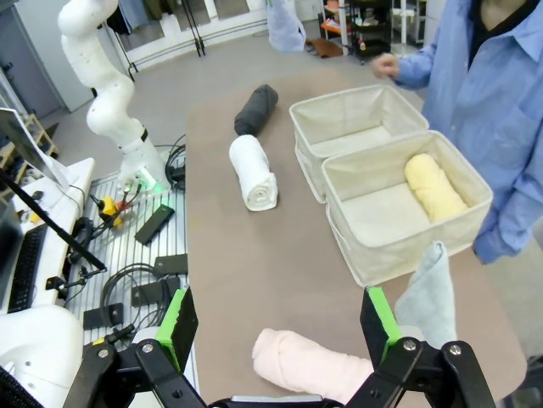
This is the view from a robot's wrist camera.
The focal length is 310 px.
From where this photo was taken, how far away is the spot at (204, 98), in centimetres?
288.6
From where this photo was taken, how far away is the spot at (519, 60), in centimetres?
38.1
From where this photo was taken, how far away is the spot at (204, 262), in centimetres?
66.5
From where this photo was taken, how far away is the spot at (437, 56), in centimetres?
61.7
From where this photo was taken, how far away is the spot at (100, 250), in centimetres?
94.1
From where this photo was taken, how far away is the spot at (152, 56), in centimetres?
378.1
